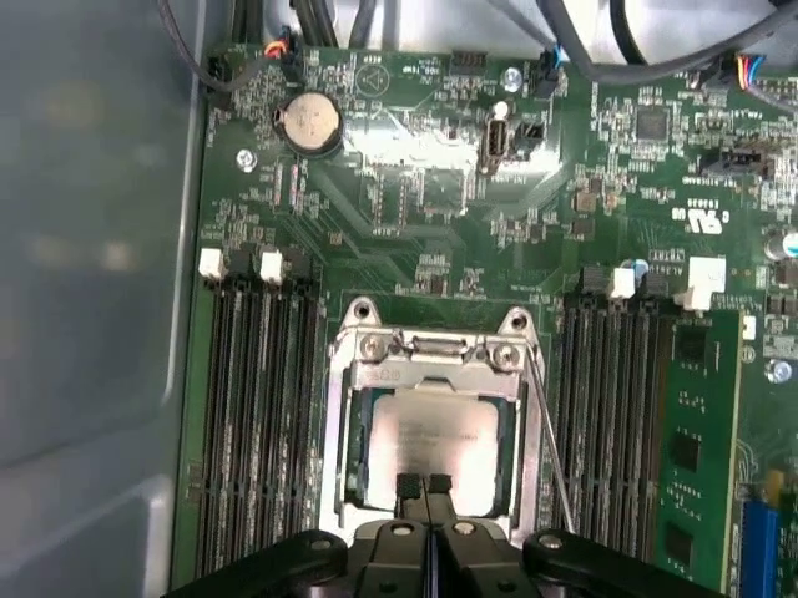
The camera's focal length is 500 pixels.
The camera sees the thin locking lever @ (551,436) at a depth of 173 mm.
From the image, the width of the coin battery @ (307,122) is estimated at 22 mm.
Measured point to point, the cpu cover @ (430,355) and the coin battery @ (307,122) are 93 mm apart.
